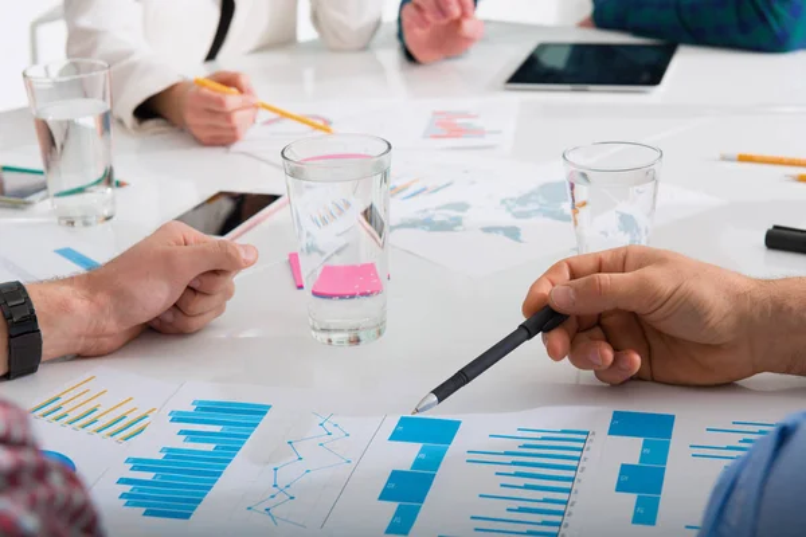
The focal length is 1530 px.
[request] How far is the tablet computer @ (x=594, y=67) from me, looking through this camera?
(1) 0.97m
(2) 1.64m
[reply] (2) 1.64m
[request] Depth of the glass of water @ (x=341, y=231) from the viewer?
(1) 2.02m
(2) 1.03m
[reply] (2) 1.03m
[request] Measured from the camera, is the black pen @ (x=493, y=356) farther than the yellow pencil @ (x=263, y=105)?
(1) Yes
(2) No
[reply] (2) No
